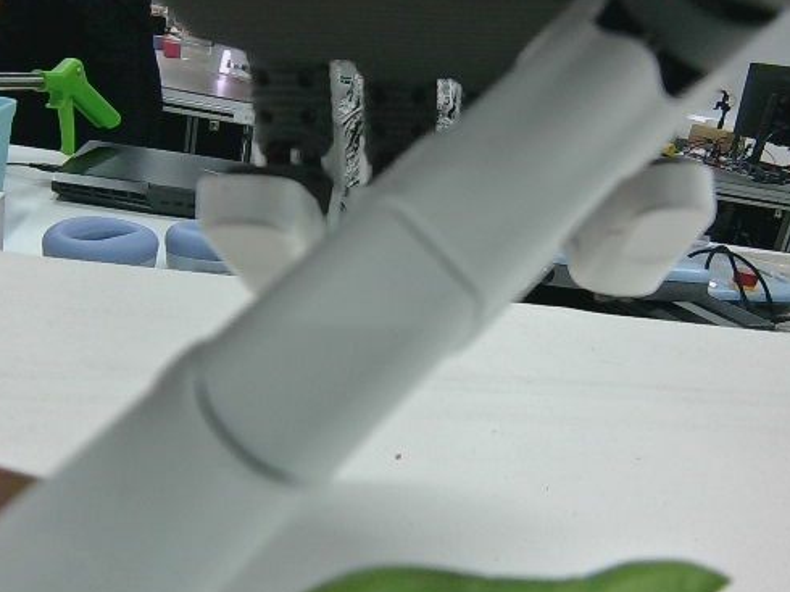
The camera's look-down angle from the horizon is 19°.
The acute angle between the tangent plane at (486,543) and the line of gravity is 90°.
